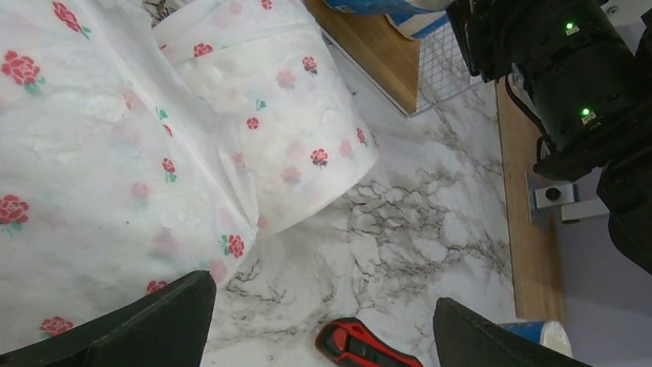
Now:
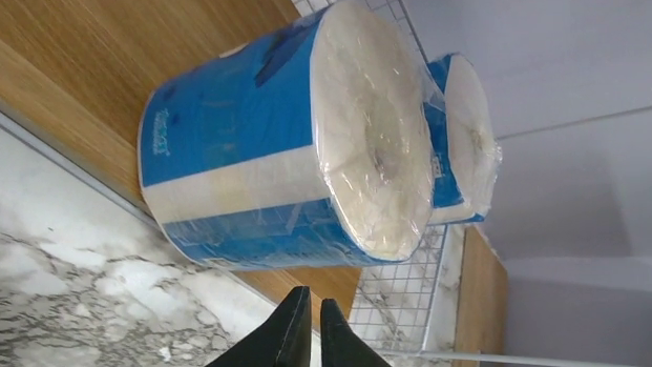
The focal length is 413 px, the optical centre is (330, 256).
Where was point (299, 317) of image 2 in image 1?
on the gripper
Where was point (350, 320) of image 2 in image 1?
[417, 108]
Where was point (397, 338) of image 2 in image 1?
[454, 136]
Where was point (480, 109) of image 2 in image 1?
out of view
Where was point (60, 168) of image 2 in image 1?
out of view
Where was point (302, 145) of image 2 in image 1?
out of view
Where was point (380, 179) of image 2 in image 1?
out of view
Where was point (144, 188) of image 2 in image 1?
out of view
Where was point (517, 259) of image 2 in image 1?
hidden
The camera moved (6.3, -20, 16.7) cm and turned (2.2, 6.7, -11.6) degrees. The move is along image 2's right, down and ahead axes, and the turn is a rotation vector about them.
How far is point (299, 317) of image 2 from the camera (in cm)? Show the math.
In image 1: it moves with the camera, so can't triangulate
Estimated depth ≈ 11.9 cm
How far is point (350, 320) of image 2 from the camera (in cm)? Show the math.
In image 1: (417, 108)
Lens distortion: small
With the camera's turn undone = (417, 108) rotated by (-2.2, -6.7, 11.6) degrees = (392, 143)
Disparity in y = 143 - 320 = -177 px
Pixels from centre = 143 - 256 = -113 px
Depth = (focal length × move down - pixels from centre × move ahead) / disparity = (413 × (-20) - (-113) × 16.7) / (-177) = (-8260 - (-1887.1)) / (-177) = -6372.9 / (-177) = 36.0 cm
